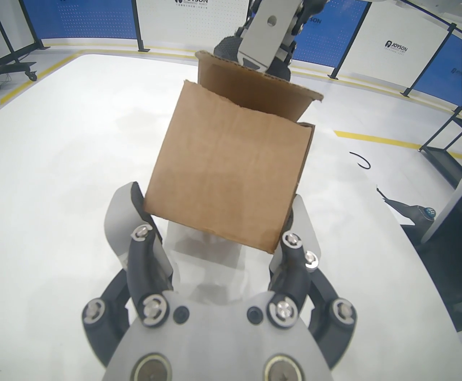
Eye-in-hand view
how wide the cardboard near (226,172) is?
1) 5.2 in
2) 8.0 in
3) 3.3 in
3
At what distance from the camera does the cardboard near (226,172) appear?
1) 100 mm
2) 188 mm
1
